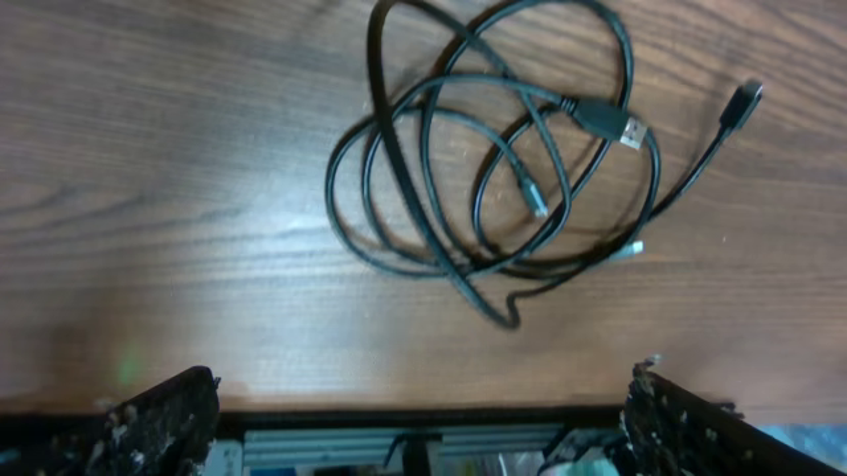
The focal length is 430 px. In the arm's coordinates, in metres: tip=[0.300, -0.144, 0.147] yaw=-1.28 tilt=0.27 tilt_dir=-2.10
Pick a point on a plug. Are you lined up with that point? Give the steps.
Plug: pixel (745, 99)
Spot straight below the gripper: (366, 120)
Offset right in the image ≈ 0.195 m
Offset up in the image ≈ 0.010 m
Image right, in the arm's axes = (cos(yaw), sin(yaw)) = (cos(-1.28), sin(-1.28)) = (0.287, -0.958)
Image up, in the arm's axes = (-sin(yaw), cos(yaw)) = (0.958, 0.287)
Move = offset right × image right + offset up × image up = 0.195 × (0.287, -0.958) + 0.010 × (0.958, 0.287) = (0.066, -0.184) m
Target = tip + move = (0.300, -0.144) + (0.066, -0.184) = (0.366, -0.328) m
Distance to move = √(0.066² + (-0.184)²) = 0.195 m
Lined up (within 0.02 m)? 0.195 ≥ 0.02, so no
